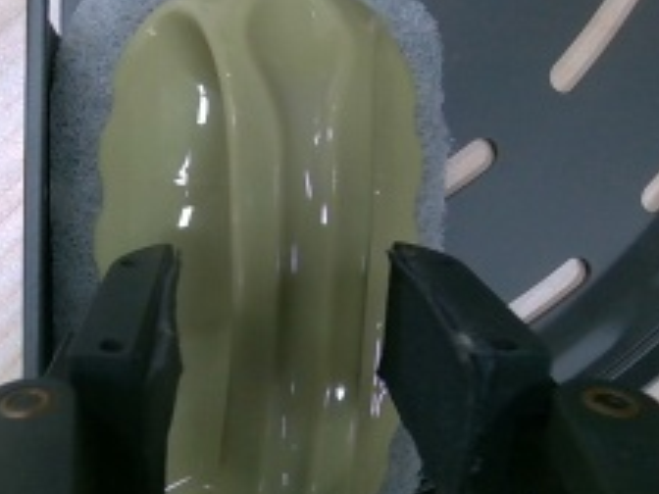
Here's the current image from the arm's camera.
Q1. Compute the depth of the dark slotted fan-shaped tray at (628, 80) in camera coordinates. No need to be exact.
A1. Around 17 cm.

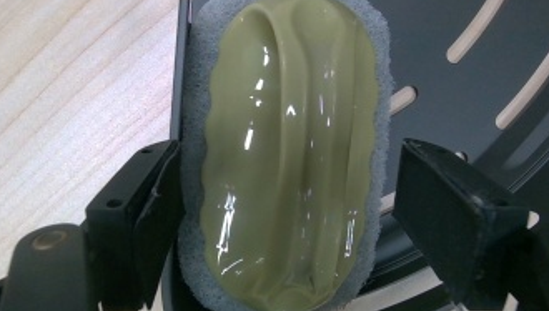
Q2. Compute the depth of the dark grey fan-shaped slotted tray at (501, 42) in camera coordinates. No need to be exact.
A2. Around 17 cm.

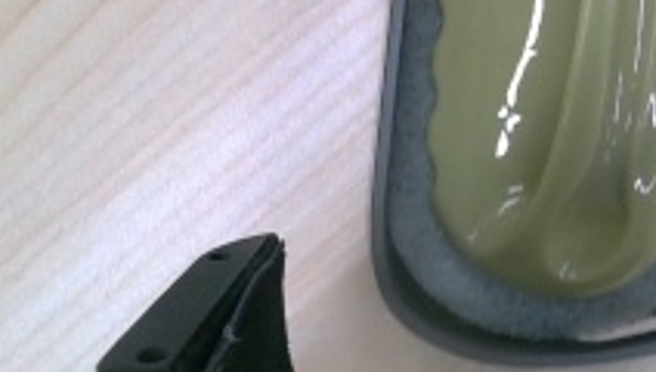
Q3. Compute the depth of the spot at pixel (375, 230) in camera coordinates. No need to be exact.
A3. Around 16 cm.

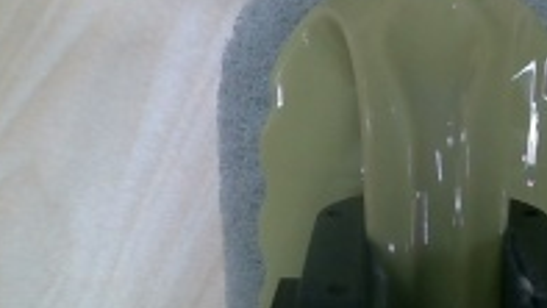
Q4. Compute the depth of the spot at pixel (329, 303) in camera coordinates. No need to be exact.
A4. Around 7 cm.

